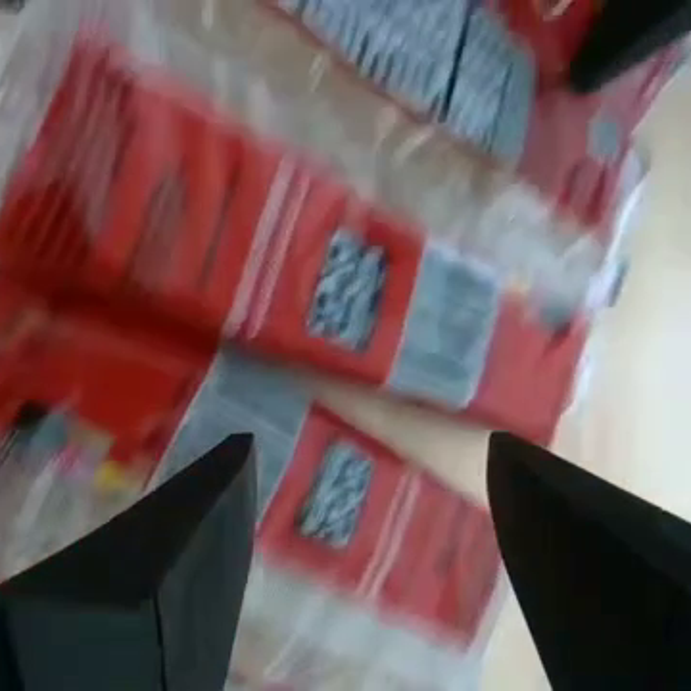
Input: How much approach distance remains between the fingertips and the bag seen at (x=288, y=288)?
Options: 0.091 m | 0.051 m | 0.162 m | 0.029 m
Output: 0.029 m
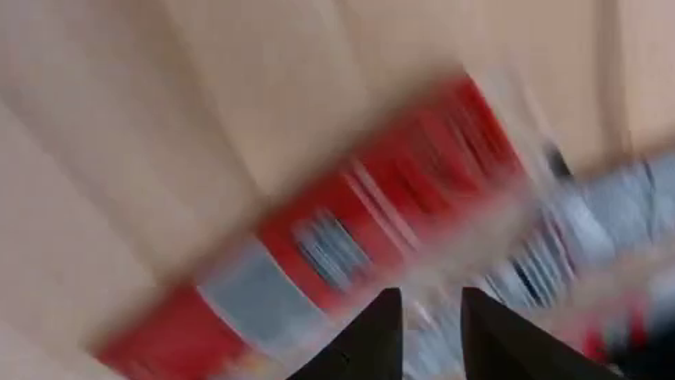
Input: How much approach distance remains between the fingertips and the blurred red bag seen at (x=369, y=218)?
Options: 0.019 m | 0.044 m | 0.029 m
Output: 0.044 m
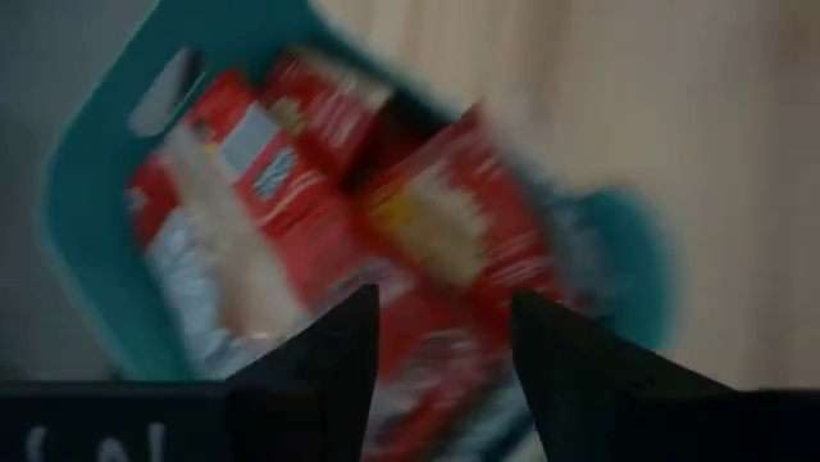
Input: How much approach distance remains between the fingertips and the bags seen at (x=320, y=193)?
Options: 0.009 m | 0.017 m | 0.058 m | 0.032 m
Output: 0.058 m
